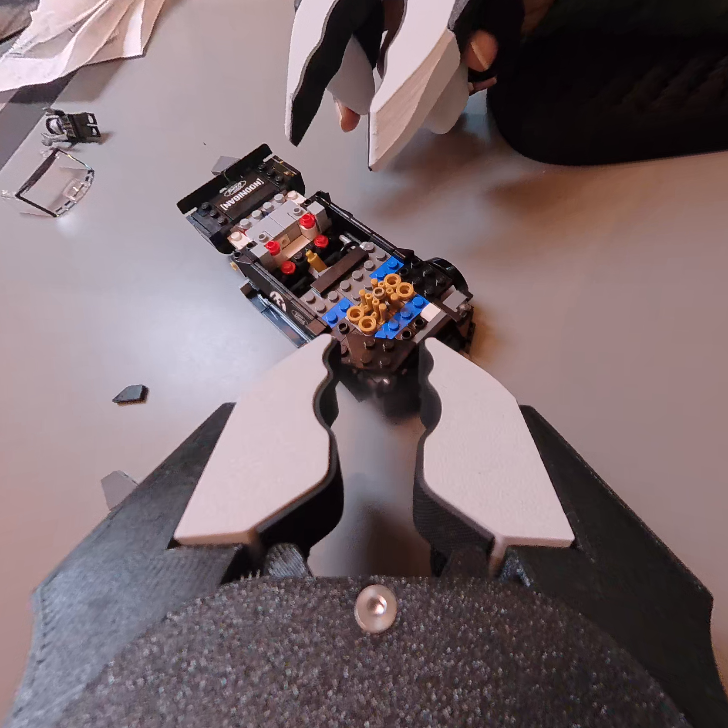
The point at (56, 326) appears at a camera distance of 22 cm.
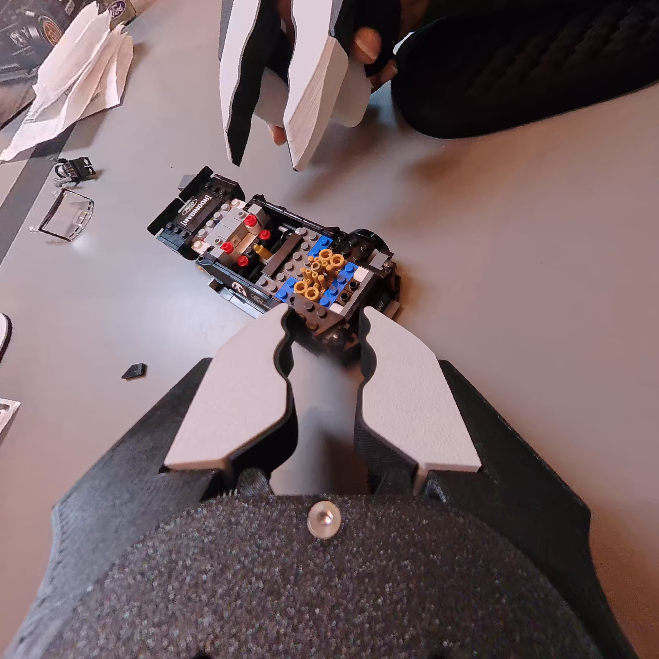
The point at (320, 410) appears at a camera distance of 15 cm.
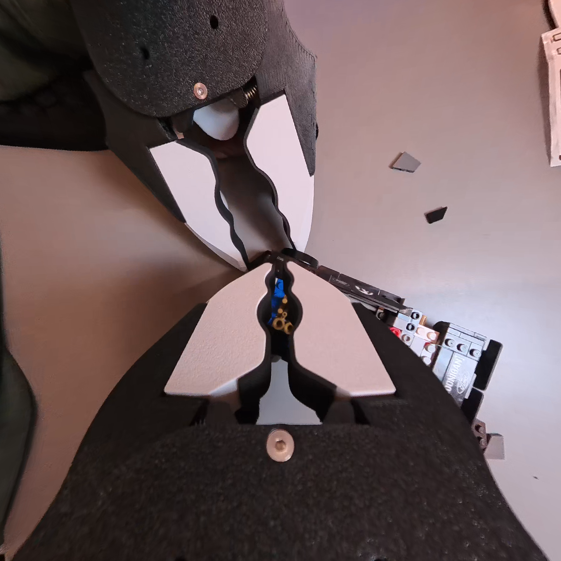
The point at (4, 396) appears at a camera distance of 18 cm.
